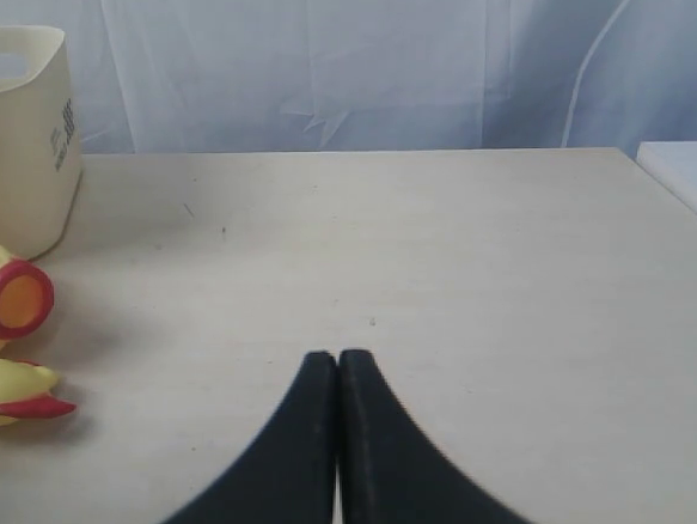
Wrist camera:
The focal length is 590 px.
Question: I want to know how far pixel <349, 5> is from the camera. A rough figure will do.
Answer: 701 mm

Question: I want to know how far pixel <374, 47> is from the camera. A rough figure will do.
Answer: 729 mm

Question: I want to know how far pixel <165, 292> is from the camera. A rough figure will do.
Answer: 448 mm

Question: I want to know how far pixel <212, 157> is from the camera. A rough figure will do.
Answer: 657 mm

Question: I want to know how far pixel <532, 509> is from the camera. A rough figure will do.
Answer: 306 mm

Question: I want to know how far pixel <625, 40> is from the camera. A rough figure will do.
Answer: 745 mm

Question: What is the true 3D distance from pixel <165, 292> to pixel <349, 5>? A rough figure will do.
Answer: 441 mm

